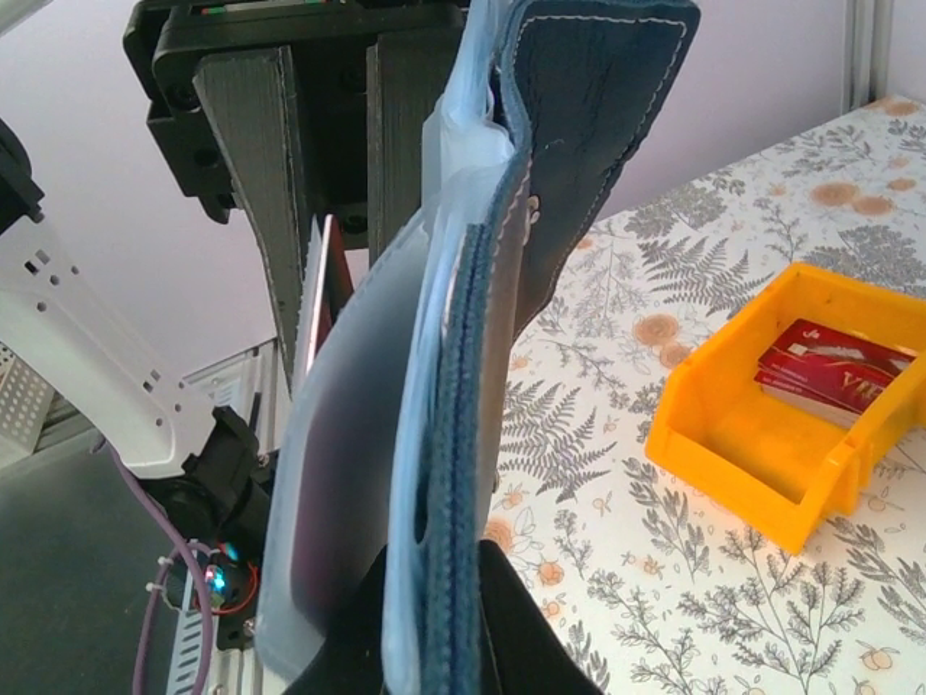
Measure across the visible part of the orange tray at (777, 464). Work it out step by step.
True size ≈ 18.2 cm
Edges: (711, 497), (897, 294)
Size in the image = sqrt((897 - 711)^2 + (497 - 294)^2) = 275 px
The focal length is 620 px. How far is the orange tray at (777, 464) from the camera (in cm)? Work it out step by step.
Distance from the camera = focal length * true size / size in the image = 620 * 18.2 / 275 = 41.0 cm
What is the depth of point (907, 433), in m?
0.421
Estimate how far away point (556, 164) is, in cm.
13.2
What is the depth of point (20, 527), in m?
0.727
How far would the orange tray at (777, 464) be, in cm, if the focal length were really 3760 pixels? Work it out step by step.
Distance from the camera = focal length * true size / size in the image = 3760 * 18.2 / 275 = 248.8 cm
